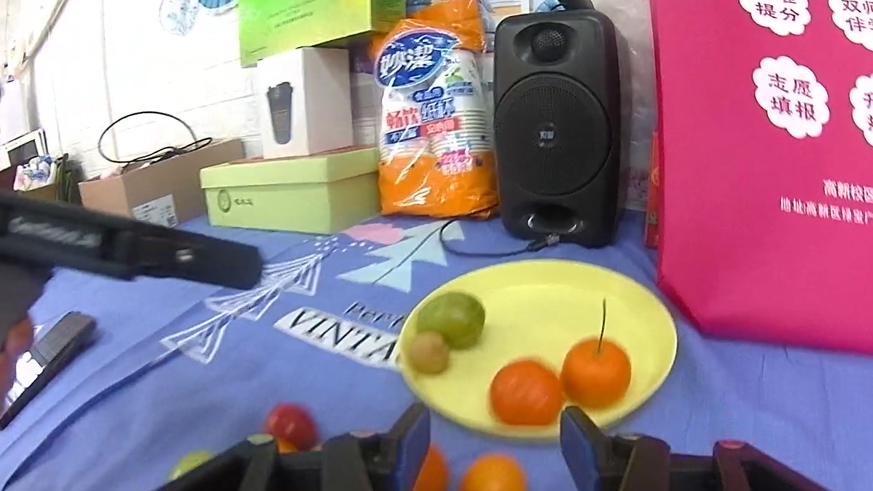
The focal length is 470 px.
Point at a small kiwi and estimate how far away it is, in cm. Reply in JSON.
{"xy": [428, 352], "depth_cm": 29.3}
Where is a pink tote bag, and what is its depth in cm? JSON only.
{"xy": [801, 119], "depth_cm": 28.0}
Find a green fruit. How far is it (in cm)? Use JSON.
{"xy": [453, 318], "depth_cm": 30.6}
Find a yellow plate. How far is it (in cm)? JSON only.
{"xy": [613, 300], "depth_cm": 35.1}
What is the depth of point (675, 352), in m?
0.272
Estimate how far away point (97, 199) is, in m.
0.621
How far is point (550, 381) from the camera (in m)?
0.246
